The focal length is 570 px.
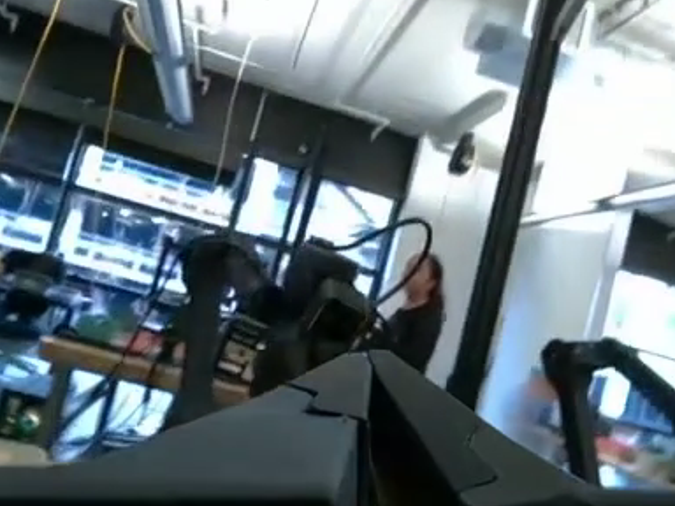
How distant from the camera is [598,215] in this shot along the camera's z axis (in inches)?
174.24

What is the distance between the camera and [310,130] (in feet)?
15.535

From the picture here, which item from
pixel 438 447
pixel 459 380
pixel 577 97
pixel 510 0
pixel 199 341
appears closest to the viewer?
pixel 438 447

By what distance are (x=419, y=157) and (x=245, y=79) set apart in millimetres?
1543

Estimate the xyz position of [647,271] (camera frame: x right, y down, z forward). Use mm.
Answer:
(2564, 157, 4810)

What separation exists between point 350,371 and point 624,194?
4.658 meters

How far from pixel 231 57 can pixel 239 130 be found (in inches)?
22.23

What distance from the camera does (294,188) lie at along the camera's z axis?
15.168 feet

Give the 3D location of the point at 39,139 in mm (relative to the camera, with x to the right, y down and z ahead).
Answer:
(-2279, -866, 4266)

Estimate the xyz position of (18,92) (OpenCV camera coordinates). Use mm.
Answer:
(-2444, -1231, 4274)

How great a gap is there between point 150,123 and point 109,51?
65.0 centimetres

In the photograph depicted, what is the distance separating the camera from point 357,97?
14.828 feet

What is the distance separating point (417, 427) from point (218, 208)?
14.903 feet

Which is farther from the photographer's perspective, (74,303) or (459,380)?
(74,303)

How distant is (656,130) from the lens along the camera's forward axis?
367.7 centimetres

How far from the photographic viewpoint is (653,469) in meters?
3.241

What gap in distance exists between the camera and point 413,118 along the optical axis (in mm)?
4608

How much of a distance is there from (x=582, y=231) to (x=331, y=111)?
2196 millimetres

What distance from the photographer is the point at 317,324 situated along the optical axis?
1.706ft

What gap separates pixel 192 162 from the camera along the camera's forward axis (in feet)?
14.873

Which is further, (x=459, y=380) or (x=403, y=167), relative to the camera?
(x=403, y=167)

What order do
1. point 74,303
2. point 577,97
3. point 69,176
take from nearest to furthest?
point 577,97
point 74,303
point 69,176
